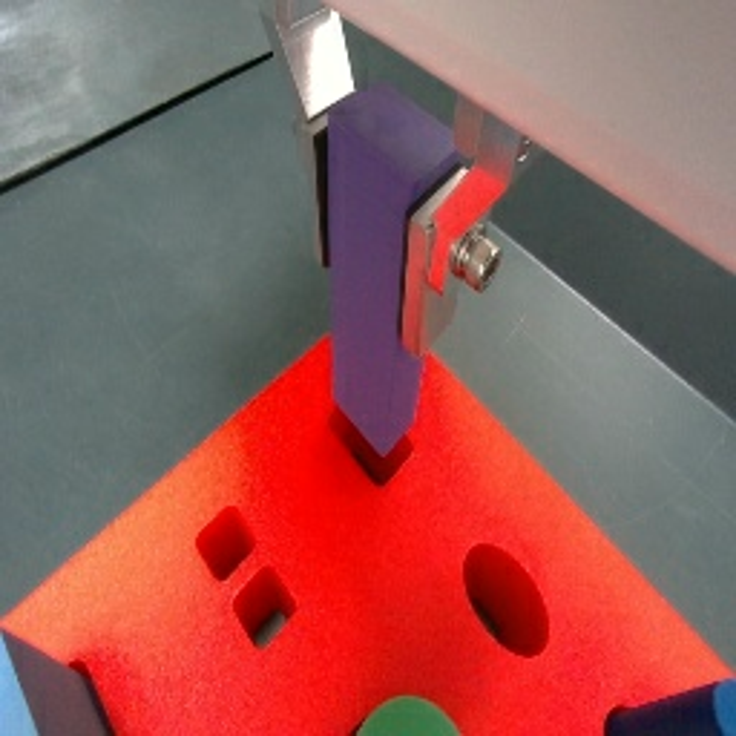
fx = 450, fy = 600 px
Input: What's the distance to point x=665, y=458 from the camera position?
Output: Approx. 27.2 cm.
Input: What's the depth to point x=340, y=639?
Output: Approx. 16.5 cm.
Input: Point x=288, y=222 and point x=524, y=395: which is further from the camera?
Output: Point x=288, y=222.
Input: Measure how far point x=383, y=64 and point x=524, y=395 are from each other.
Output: Approx. 24.5 cm.
